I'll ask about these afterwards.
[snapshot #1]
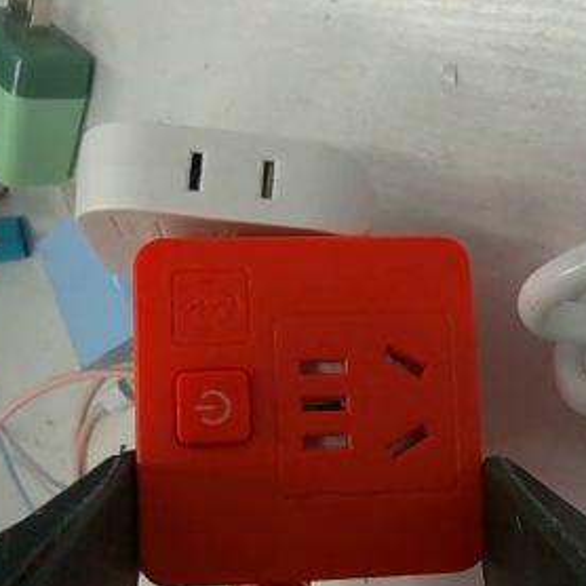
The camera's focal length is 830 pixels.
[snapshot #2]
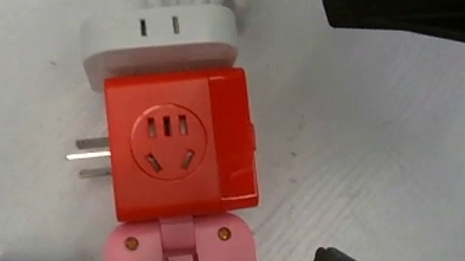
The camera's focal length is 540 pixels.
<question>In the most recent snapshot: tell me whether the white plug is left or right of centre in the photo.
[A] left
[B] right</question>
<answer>A</answer>
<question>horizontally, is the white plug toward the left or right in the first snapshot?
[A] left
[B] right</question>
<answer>A</answer>
